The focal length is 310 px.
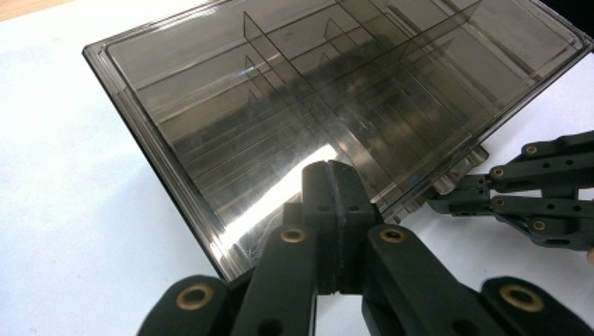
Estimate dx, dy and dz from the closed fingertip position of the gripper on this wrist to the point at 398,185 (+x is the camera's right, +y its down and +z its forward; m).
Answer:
(0.030, -0.001, 0.004)

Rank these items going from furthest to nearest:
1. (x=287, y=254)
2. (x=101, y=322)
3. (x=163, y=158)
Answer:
(x=101, y=322) > (x=163, y=158) > (x=287, y=254)

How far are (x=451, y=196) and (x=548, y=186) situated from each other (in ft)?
0.172

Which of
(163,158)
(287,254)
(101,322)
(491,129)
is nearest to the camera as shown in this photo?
(287,254)

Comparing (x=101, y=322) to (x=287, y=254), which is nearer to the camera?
(x=287, y=254)

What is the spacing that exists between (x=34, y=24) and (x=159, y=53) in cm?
18.6

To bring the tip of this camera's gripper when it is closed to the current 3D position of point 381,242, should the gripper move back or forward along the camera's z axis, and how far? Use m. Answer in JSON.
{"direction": "back", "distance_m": 0.045}

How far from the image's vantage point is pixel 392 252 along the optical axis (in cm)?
6.5

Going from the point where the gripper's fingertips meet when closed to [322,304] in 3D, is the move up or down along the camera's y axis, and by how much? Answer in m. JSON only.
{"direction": "down", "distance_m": 0.080}

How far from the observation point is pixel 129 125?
0.117 meters

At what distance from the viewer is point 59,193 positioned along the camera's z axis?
200 millimetres

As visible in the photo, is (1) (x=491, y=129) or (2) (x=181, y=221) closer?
(1) (x=491, y=129)

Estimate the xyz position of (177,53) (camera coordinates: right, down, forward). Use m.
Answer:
(-0.062, -0.060, 0.158)

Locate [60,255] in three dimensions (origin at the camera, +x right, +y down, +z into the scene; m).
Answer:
(-0.146, 0.054, 0.186)

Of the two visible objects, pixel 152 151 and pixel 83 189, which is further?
pixel 83 189

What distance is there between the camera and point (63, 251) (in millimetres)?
187

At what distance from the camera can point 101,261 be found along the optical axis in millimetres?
188

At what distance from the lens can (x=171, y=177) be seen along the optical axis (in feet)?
0.363

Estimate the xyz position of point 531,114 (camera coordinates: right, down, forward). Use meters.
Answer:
(0.221, -0.051, 0.284)

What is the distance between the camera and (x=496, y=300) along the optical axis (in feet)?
0.177

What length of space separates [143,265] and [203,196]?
11.3 cm

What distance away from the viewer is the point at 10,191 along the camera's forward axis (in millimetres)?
196

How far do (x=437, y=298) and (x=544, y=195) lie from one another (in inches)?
7.15

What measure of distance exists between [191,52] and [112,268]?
0.139 metres

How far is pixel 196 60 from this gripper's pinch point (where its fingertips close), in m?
0.108

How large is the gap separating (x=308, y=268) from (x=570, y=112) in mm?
356

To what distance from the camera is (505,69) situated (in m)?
0.197
